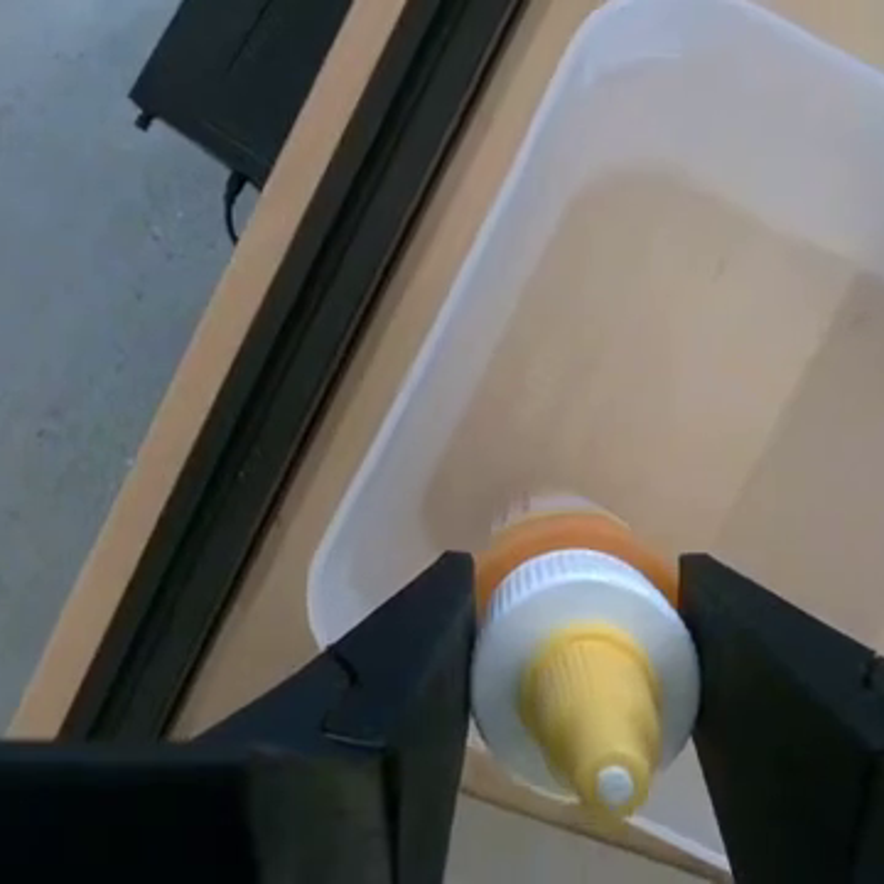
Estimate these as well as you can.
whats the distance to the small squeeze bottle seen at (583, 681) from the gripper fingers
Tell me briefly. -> Looks like 2.6 centimetres.
